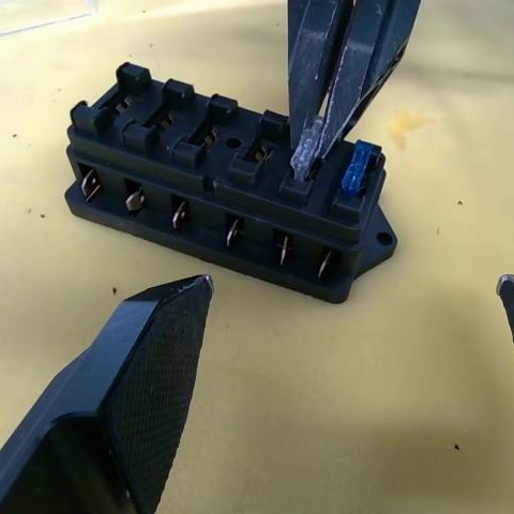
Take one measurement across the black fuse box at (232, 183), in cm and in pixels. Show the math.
Actual span ≈ 10.2 cm
Edge pixels: (69, 128), (396, 238)
Apparent span = √((396 - 69)² + (238 - 128)²) = 345 px
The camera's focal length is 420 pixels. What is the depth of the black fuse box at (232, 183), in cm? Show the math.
Depth = focal length × actual span / apparent span = 420 × 10.2 / 345 = 12.4 cm
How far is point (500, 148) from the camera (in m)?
0.173
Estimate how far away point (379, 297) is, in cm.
12.6
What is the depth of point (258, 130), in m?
0.124
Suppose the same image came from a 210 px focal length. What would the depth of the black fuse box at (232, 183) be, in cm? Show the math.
Depth = focal length × actual span / apparent span = 210 × 10.2 / 345 = 6.2 cm
